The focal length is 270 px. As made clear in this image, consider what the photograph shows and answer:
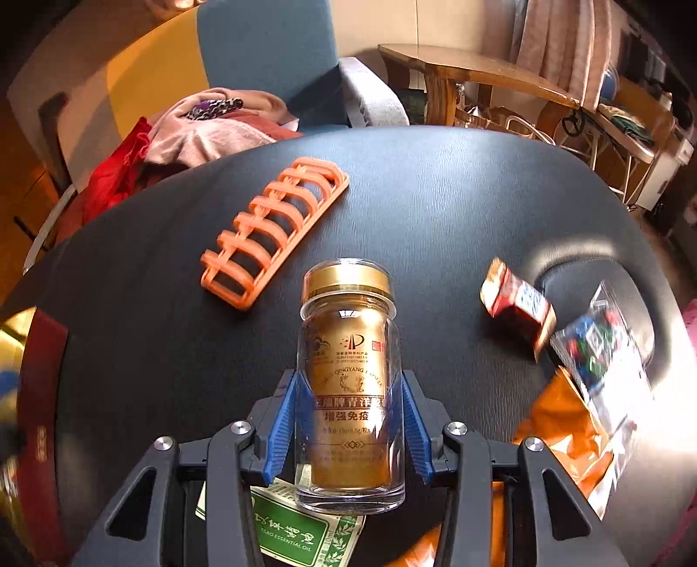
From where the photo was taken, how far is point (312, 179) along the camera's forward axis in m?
0.188

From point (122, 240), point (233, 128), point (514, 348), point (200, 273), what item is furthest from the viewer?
point (233, 128)

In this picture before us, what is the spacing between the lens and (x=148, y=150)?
13.84 inches

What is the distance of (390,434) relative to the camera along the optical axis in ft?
0.315

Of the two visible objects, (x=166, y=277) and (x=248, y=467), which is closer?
(x=248, y=467)

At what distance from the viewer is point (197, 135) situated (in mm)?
335

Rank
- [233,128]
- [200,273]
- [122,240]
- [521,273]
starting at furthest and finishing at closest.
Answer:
[233,128]
[122,240]
[200,273]
[521,273]

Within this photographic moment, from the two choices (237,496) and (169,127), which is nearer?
(237,496)

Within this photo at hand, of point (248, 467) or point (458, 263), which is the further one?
point (458, 263)

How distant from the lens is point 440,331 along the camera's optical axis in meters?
0.150

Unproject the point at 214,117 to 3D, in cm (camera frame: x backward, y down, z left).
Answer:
(-42.2, -40.6, 28.8)

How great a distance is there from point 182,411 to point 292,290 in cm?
11.0

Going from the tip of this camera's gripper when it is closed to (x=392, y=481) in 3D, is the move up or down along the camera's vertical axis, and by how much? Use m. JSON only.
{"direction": "down", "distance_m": 0.033}

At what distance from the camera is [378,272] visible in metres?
0.125

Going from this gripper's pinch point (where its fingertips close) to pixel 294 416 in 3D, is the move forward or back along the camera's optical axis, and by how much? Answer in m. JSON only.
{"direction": "back", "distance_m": 0.023}

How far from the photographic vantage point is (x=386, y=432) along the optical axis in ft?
0.313

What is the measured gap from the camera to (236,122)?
359 millimetres

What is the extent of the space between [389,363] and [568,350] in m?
0.113

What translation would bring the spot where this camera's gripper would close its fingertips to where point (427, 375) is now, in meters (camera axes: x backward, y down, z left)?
(-0.009, 0.002, -0.043)

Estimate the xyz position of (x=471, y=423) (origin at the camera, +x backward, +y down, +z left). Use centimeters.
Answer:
(-12.3, 6.3, -6.7)

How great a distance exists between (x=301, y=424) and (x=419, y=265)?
12.3 centimetres

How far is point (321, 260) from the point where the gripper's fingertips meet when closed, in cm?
8.7

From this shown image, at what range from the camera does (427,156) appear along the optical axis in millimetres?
233

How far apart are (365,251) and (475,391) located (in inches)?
4.51

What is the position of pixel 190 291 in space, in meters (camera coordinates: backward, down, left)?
(-0.182, -0.011, 0.121)

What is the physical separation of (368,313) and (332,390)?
0.035 metres

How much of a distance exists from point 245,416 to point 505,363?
0.155 m
